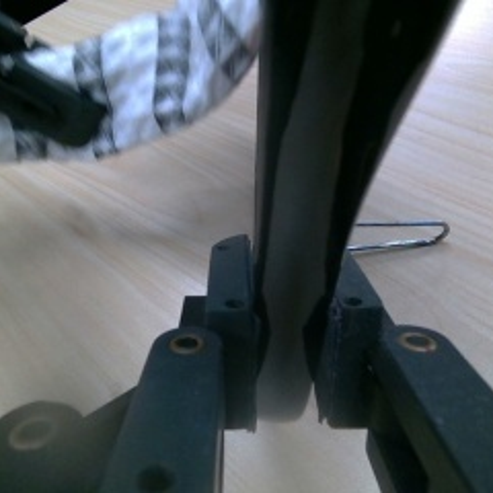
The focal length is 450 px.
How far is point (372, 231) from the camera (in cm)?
21.0
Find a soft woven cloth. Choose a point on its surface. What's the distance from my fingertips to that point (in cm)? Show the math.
Where the fingertips would meet: pixel (270, 272), depth ≈ 11.2 cm
Soft woven cloth: pixel (165, 66), depth ≈ 18.3 cm
Forward = object depth − fingertip depth = 18.3 − 11.2 = 7.1 cm
Right of the fingertips ≈ -3.8 cm
Down from the fingertips ≈ -8.0 cm
Straight-line distance = √(forward² + right² + down²) = √(7.1² + (-3.8)² + (-8.0)²) = 11.4 cm
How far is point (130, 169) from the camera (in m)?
0.275
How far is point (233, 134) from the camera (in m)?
0.277
